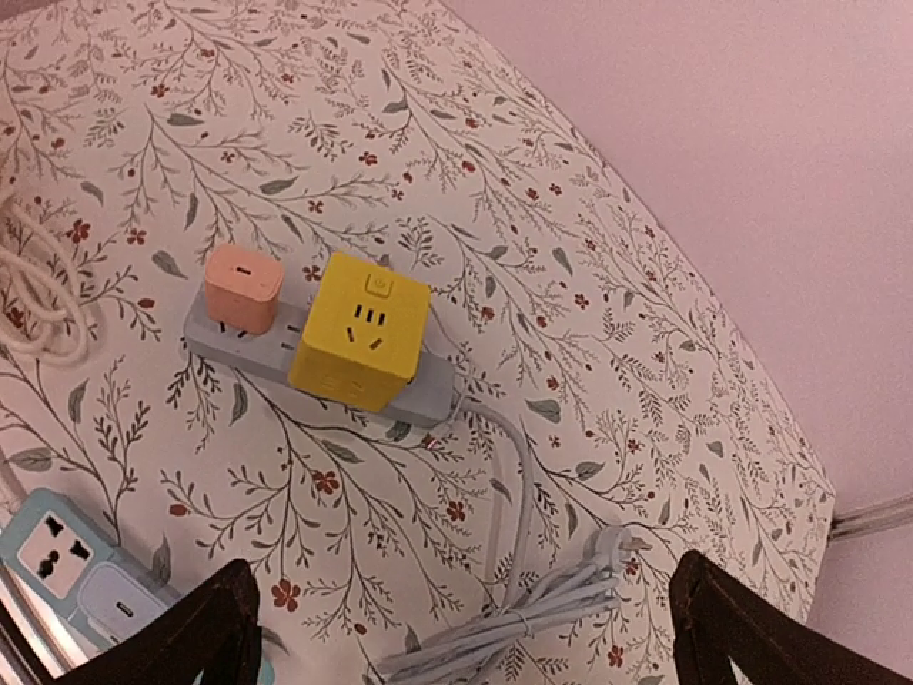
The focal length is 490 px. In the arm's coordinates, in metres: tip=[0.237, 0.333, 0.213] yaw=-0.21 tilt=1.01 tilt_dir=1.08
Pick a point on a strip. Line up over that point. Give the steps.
Strip: at (264, 347)
Where the gripper would land: (324, 589)
Offset right in the picture ≈ -0.052 m
Offset up in the picture ≈ 0.132 m
Picture right, in the arm's axes = (cos(yaw), sin(yaw)) = (cos(-0.21), sin(-0.21)) = (0.978, -0.208)
Picture up, in the arm's axes = (-sin(yaw), cos(yaw)) = (0.208, 0.978)
Move = offset right · picture right + offset up · picture up = -0.052 · (0.978, -0.208) + 0.132 · (0.208, 0.978) = (-0.023, 0.140) m
Goal = tip + move = (0.237, 0.333) + (-0.023, 0.140) = (0.214, 0.473) m
Distance to move = √((-0.023)² + 0.140²) = 0.142 m
Lined up already (within 0.02 m)? 0.142 ≥ 0.02, so no
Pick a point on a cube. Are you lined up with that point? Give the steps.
Cube: at (361, 330)
Where the gripper would land: (324, 589)
Offset right in the picture ≈ -0.005 m (as if seen from straight overhead; perspective puts the point's pixel right of the landing spot)
Offset up in the picture ≈ 0.123 m
Picture right, in the arm's axes = (cos(yaw), sin(yaw)) = (cos(-0.21), sin(-0.21)) = (0.978, -0.208)
Picture up, in the arm's axes = (-sin(yaw), cos(yaw)) = (0.208, 0.978)
Move = offset right · picture right + offset up · picture up = -0.005 · (0.978, -0.208) + 0.123 · (0.208, 0.978) = (0.021, 0.121) m
Goal = tip + move = (0.237, 0.333) + (0.021, 0.121) = (0.258, 0.454) m
Distance to move = √(0.021² + 0.121²) = 0.123 m
Lined up (within 0.02 m)? 0.123 ≥ 0.02, so no
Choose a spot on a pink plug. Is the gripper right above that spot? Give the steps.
Pink plug: at (241, 286)
Where the gripper would land: (324, 589)
Offset right in the picture ≈ -0.069 m
Offset up in the picture ≈ 0.142 m
Picture right, in the arm's axes = (cos(yaw), sin(yaw)) = (cos(-0.21), sin(-0.21)) = (0.978, -0.208)
Picture up, in the arm's axes = (-sin(yaw), cos(yaw)) = (0.208, 0.978)
Move = offset right · picture right + offset up · picture up = -0.069 · (0.978, -0.208) + 0.142 · (0.208, 0.978) = (-0.038, 0.153) m
Goal = tip + move = (0.237, 0.333) + (-0.038, 0.153) = (0.199, 0.486) m
Distance to move = √((-0.038)² + 0.153²) = 0.158 m
Lined up (within 0.02 m)? 0.158 ≥ 0.02, so no
